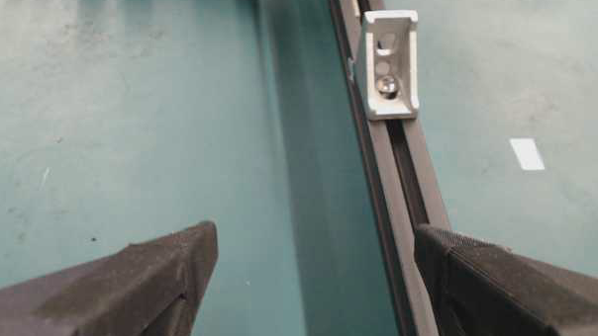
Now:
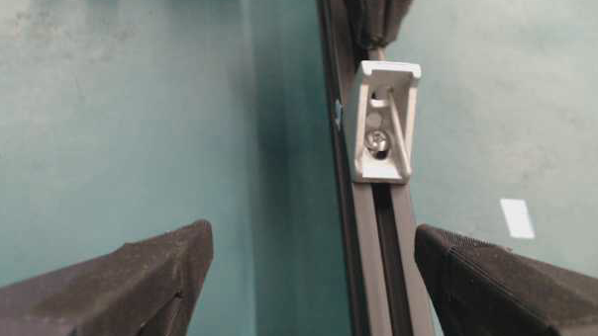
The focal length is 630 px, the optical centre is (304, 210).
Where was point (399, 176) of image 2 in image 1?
[409, 111]
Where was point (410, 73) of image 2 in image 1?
[408, 18]
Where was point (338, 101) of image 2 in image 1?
[349, 58]
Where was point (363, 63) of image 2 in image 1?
[366, 14]
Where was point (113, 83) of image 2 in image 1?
[153, 73]
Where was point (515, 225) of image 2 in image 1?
[526, 161]
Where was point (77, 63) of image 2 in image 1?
[121, 60]
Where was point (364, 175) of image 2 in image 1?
[378, 112]
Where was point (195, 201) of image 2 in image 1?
[233, 161]
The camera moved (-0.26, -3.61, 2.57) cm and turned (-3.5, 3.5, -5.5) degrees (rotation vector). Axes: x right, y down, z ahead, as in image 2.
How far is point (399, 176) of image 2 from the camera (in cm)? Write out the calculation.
In image 1: (409, 111)
Lens distortion: small
With the camera's turn undone = (409, 111) rotated by (3.5, -3.5, 5.5) degrees = (382, 81)
Parallax in y = 81 − 176 = -95 px
Pixels from centre = 81 − 210 = -129 px
Depth = (focal length × move down − pixels from centre × move ahead) ÷ parallax = (630 × (-3.61) − (-129) × 2.57) ÷ (-95) = (-2274.3 − (-331.53)) ÷ (-95) = -1942.77 ÷ (-95) = 20.5 cm
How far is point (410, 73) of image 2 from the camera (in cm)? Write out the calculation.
In image 1: (408, 18)
Lens distortion: small
With the camera's turn undone = (408, 18) rotated by (3.5, -3.5, 5.5) degrees = (390, -14)
Parallax in y = -14 − 73 = -87 px
Pixels from centre = -14 − 210 = -224 px
Depth = (focal length × move down − pixels from centre × move ahead) ÷ parallax = (630 × (-3.61) − (-224) × 2.57) ÷ (-87) = (-2274.3 − (-575.68)) ÷ (-87) = -1698.62 ÷ (-87) = 19.5 cm
